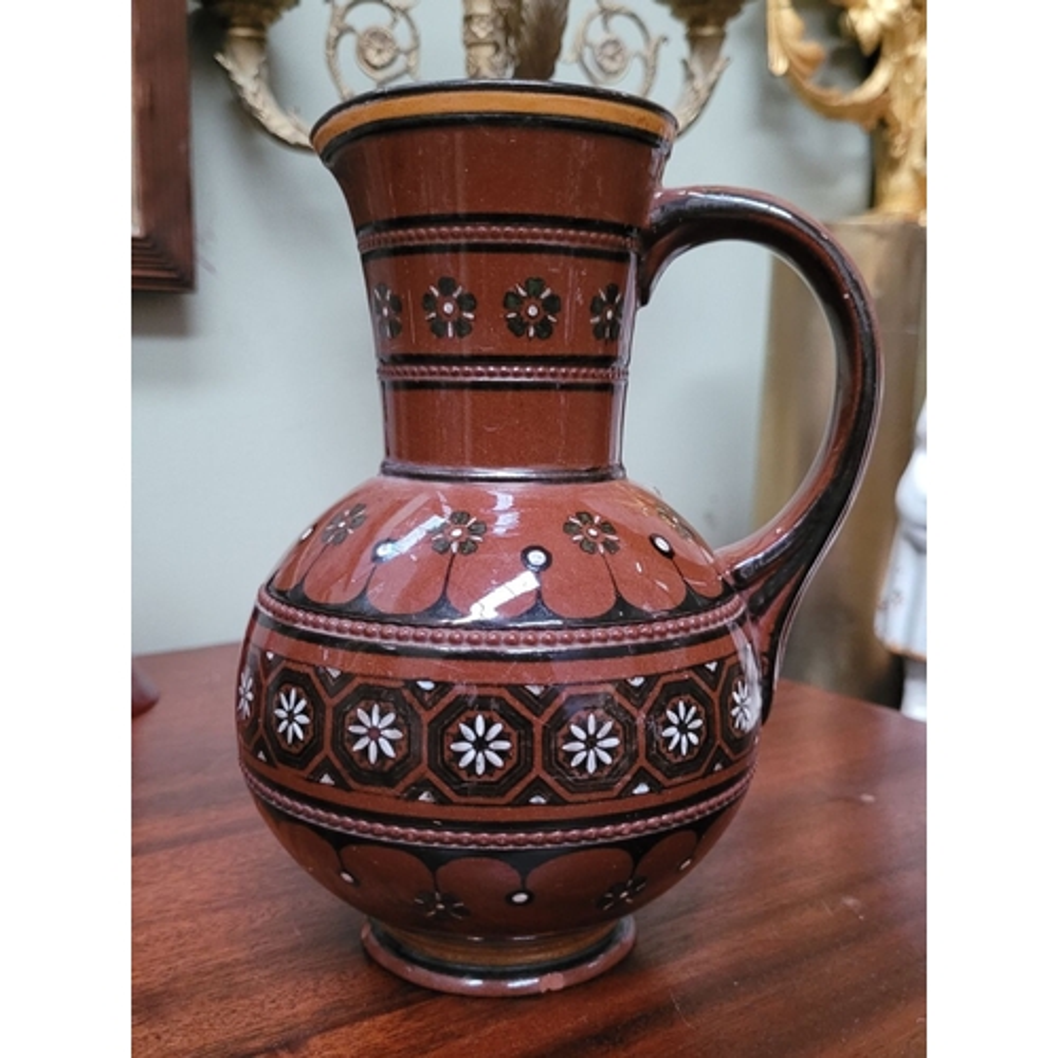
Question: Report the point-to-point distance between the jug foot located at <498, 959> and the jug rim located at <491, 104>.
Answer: 9.6 in

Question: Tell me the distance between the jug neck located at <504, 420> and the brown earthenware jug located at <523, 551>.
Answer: 1.6 in

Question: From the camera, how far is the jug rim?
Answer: 18.2 in

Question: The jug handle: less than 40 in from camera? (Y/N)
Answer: Y

